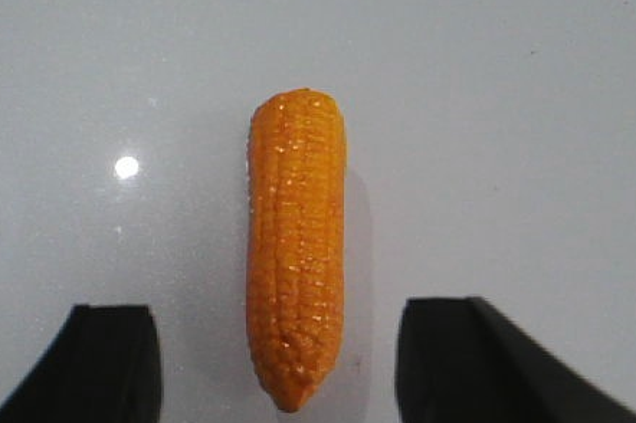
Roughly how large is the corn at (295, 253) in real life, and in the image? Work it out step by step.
Physical size ≈ 13.4 cm
Opposite edges: (294, 410), (297, 90)
Apparent size = √((297 − 294)² + (410 − 90)²) = 320 px
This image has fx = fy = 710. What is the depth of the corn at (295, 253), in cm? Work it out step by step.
Depth = focal length × physical size / apparent size = 710 × 13.4 / 320 = 29.7 cm
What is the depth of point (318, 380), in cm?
26.7
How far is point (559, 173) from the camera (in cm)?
33.5
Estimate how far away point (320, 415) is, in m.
0.285
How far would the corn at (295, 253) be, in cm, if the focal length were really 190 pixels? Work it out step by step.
Depth = focal length × physical size / apparent size = 190 × 13.4 / 320 = 8.0 cm
